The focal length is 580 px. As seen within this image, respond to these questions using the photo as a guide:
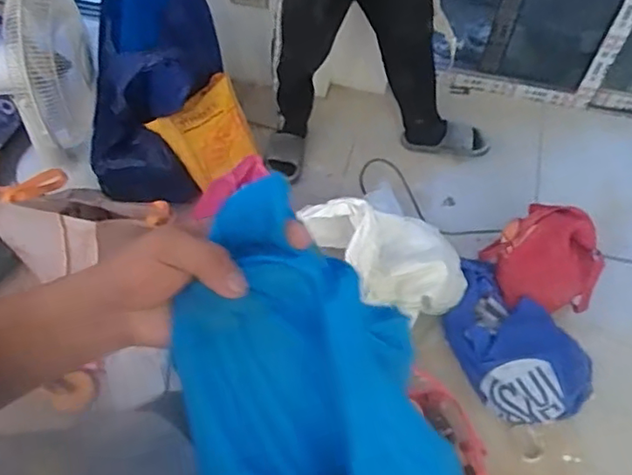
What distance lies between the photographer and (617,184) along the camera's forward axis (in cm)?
170.3

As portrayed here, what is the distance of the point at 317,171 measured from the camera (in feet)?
5.775

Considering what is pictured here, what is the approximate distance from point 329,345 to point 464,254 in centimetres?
127.9

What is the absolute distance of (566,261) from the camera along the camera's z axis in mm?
1459

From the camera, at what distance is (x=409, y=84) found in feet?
5.299

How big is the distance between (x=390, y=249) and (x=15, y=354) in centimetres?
104.3

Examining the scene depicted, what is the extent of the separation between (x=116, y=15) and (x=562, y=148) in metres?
1.313

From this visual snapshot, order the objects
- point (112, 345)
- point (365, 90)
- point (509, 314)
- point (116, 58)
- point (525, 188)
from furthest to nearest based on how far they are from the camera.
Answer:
point (365, 90)
point (525, 188)
point (509, 314)
point (116, 58)
point (112, 345)

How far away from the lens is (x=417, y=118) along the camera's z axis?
5.569ft

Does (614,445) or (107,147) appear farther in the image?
(107,147)

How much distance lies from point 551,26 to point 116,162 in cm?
138.5

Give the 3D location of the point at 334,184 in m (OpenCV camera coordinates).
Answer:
(0.057, -0.159, 1.752)

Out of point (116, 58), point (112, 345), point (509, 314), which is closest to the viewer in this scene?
point (112, 345)

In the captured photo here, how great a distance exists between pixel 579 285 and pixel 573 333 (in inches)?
4.96

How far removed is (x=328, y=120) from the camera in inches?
73.78

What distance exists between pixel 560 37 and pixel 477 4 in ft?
2.594

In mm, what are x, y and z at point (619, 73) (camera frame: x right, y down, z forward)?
(987, -532, 1889)

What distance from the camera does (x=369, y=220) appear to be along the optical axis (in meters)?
1.275

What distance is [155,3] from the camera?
4.734 ft

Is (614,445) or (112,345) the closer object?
(112,345)

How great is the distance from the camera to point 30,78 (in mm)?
1406

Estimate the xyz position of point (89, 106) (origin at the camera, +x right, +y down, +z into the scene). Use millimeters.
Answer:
(-588, -339, 1507)

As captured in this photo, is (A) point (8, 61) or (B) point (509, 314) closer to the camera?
(A) point (8, 61)
